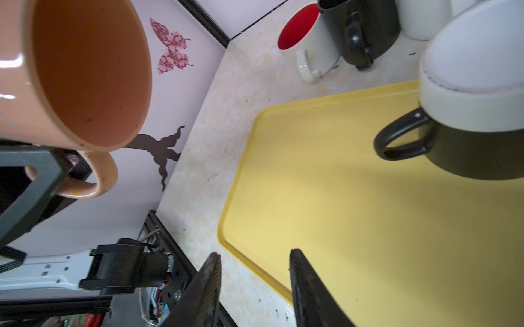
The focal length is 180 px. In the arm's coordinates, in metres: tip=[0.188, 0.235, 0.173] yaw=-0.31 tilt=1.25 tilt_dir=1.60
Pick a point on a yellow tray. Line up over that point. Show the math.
Yellow tray: at (408, 235)
Going straight down, the gripper lands at: (360, 278)
Offset right in the picture: about 0.054 m
Offset up in the picture: about 0.029 m
Picture right, in the arm's axes = (cos(yaw), sin(yaw)) = (cos(-0.31), sin(-0.31)) = (0.952, -0.305)
Picture up, in the arm's axes = (-sin(yaw), cos(yaw)) = (0.305, 0.952)
Move = offset right * picture right + offset up * picture up = 0.054 * (0.952, -0.305) + 0.029 * (0.305, 0.952) = (0.060, 0.011) m
New position = tip + move = (0.188, 0.235) + (0.060, 0.011) = (0.248, 0.246) m
Distance to move = sqrt(0.060^2 + 0.011^2) = 0.061 m
Lined up before moving (within 0.02 m)? 0.061 >= 0.02, so no
